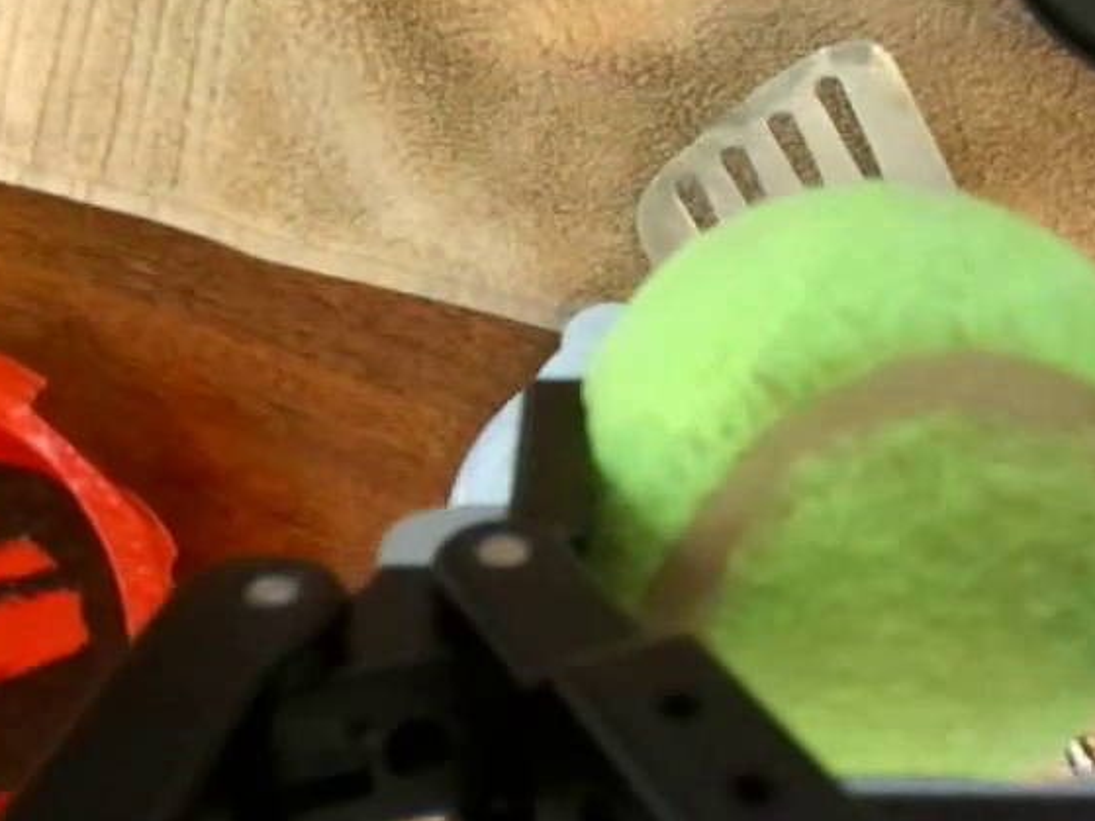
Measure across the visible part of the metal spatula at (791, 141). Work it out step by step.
Actual span: about 5.9 cm
Edges: (654, 176), (917, 110)
Span in pixels = sqrt((917 - 654)^2 + (176 - 110)^2) = 271 px
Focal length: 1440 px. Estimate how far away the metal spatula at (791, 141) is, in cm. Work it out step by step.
Distance = focal length * actual span / span in pixels = 1440 * 5.9 / 271 = 31.4 cm
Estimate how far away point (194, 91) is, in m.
0.371
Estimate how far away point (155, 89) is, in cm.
37.4
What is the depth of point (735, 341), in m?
0.137
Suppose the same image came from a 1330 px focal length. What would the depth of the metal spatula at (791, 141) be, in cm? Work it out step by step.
Distance = focal length * actual span / span in pixels = 1330 * 5.9 / 271 = 29.0 cm
